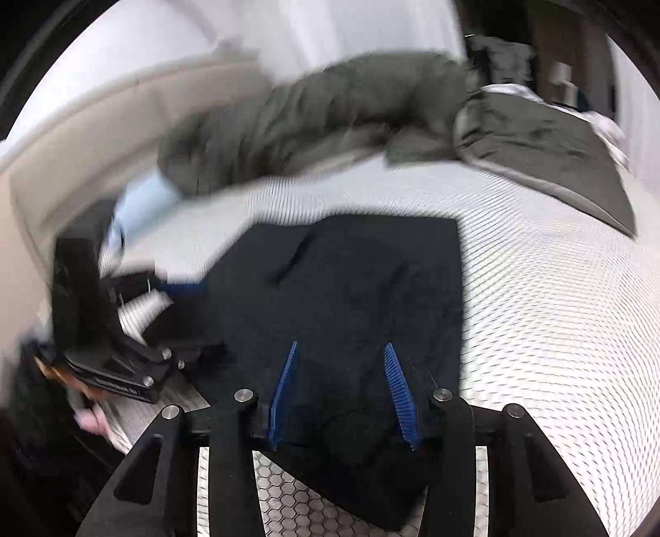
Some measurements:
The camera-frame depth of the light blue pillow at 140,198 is 65.9 centimeters.
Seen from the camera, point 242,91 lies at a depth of 132.7 centimeters.
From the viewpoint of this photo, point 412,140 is 58.6 centimeters away.
